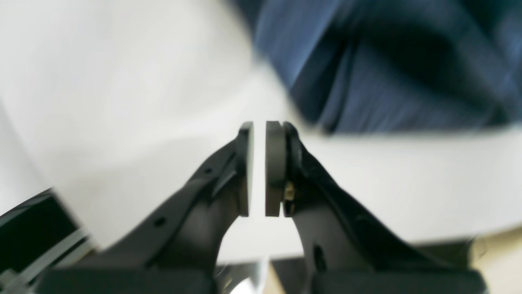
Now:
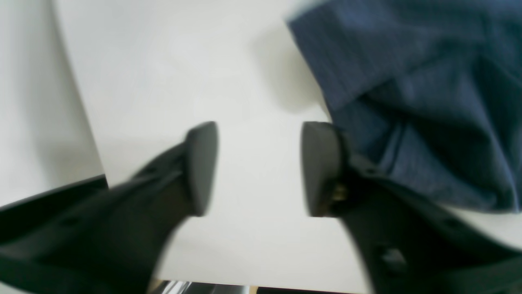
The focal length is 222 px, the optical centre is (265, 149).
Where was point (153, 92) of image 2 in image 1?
[60, 69]
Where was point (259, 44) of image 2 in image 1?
out of view
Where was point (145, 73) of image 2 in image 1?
[44, 48]
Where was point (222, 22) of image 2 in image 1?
out of view
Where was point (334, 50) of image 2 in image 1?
out of view
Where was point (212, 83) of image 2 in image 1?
[117, 40]
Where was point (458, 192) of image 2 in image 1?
[439, 111]
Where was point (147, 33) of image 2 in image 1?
out of view
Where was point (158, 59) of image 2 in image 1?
[50, 24]
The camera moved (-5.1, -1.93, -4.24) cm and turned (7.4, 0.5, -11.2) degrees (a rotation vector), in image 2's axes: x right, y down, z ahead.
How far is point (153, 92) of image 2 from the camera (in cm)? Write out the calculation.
Same point in image 1: (60, 69)
Lens distortion: small
With the camera's turn undone = (60, 69) rotated by (-7.4, -0.5, 11.2) degrees = (82, 63)
Disparity in x = 82 - 153 = -71 px
Pixels from centre = 82 - 265 = -183 px
Depth = (focal length * move right - pixels from centre * move ahead) / disparity = (222 * (-5.1) - (-183) * (-4.24)) / (-71) = (-1132.2 - 775.92) / (-71) = -1908.12 / (-71) = 26.9 cm
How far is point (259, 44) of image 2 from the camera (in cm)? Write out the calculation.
Same point in image 1: out of view, so can't triangulate
Estimated depth ≈ 21.0 cm
